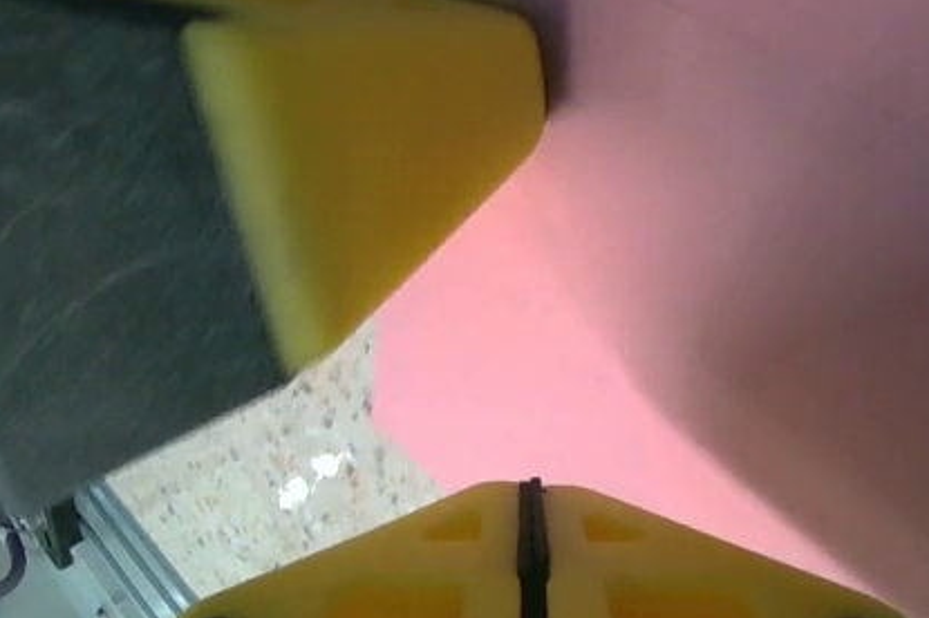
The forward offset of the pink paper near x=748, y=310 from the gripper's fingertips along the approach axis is one centimetre.
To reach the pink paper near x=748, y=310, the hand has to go right.
